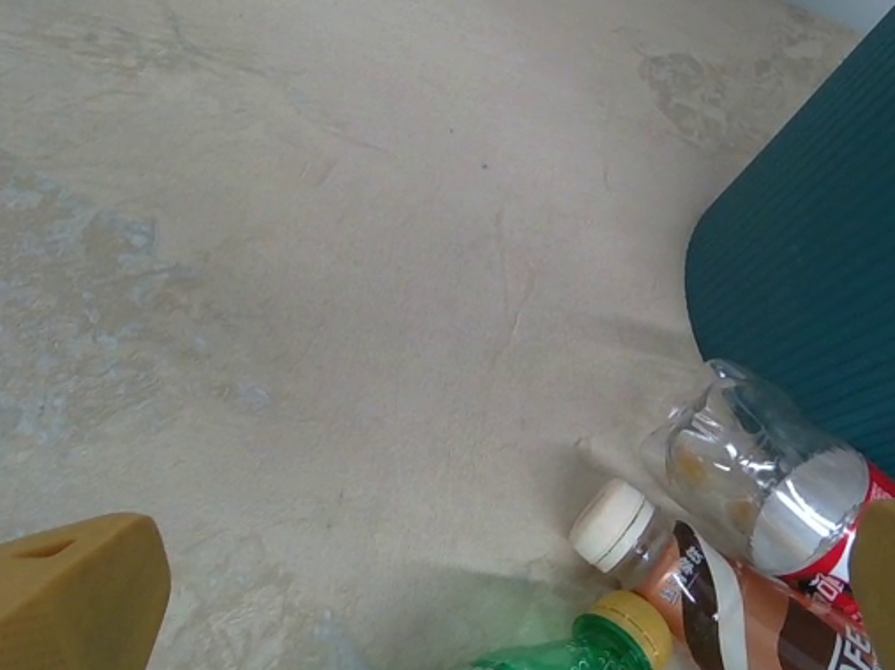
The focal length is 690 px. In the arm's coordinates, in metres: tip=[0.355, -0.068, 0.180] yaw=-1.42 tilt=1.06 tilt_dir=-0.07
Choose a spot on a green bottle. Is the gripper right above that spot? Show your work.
Green bottle: pixel (606, 669)
Spot straight below the gripper: (312, 637)
Error right in the image ≈ 0.087 m
Error up in the image ≈ -0.008 m
Image right, in the arm's axes = (cos(yaw), sin(yaw)) = (cos(-1.42), sin(-1.42)) = (0.150, -0.989)
Image up, in the arm's axes = (-sin(yaw), cos(yaw)) = (0.989, 0.150)
Move = error right × image right + error up × image up = 0.087 × (0.150, -0.989) + (-0.008) × (0.989, 0.150) = (0.005, -0.087) m
Goal = tip + move = (0.355, -0.068) + (0.005, -0.087) = (0.360, -0.155) m
Length of the move = √(0.005² + (-0.087)²) = 0.087 m
Lined up (within 0.02 m)? 0.087 ≥ 0.02, so no
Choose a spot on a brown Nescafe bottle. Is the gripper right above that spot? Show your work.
Brown Nescafe bottle: pixel (775, 653)
Spot straight below the gripper: (312, 637)
Error right in the image ≈ 0.145 m
Error up in the image ≈ -0.002 m
Image right, in the arm's axes = (cos(yaw), sin(yaw)) = (cos(-1.42), sin(-1.42)) = (0.150, -0.989)
Image up, in the arm's axes = (-sin(yaw), cos(yaw)) = (0.989, 0.150)
Move = error right × image right + error up × image up = 0.145 × (0.150, -0.989) + (-0.002) × (0.989, 0.150) = (0.020, -0.144) m
Goal = tip + move = (0.355, -0.068) + (0.020, -0.144) = (0.375, -0.212) m
Length of the move = √(0.020² + (-0.144)²) = 0.145 m
Lined up (within 0.02 m)? 0.145 ≥ 0.02, so no
